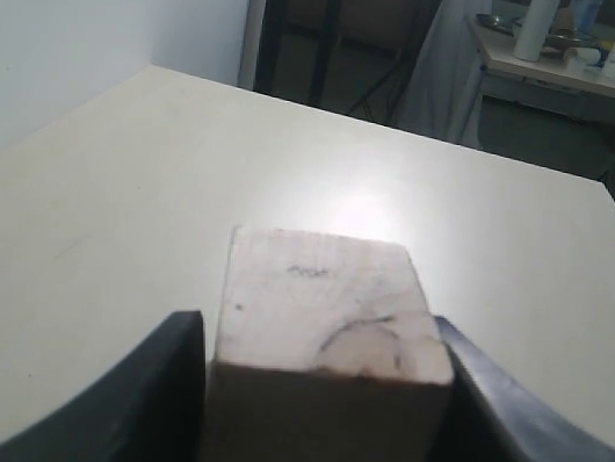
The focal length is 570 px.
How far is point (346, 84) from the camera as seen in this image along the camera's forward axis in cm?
300.4

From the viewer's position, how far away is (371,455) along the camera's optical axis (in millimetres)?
100

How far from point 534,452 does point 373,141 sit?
2.414 ft

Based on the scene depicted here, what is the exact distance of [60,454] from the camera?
2.71 inches

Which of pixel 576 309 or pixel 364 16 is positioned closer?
pixel 576 309

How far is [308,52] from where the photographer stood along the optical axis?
3.279 m

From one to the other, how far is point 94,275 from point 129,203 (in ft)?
0.361

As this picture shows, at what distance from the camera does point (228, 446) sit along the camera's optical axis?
98mm

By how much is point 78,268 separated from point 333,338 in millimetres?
396

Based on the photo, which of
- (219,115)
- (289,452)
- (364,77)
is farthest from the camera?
(364,77)

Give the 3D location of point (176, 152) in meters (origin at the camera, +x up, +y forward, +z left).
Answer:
(0.089, 0.643, 0.148)

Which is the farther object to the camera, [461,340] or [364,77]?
[364,77]

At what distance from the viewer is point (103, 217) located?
510 mm

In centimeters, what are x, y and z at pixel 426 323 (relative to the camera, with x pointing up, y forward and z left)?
(-1.7, 10.7, -2.2)

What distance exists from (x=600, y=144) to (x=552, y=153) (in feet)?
1.191

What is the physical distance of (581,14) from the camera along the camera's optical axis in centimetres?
174.7

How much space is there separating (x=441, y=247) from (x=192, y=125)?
34.4 centimetres

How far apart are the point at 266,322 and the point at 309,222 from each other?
1.562 feet

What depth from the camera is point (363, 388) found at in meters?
0.092

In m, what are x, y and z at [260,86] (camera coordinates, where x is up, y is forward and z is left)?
(0.372, 1.452, 0.121)

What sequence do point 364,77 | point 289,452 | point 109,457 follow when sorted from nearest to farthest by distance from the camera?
1. point 109,457
2. point 289,452
3. point 364,77

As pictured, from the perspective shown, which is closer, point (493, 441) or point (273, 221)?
point (493, 441)

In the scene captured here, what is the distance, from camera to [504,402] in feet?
0.277
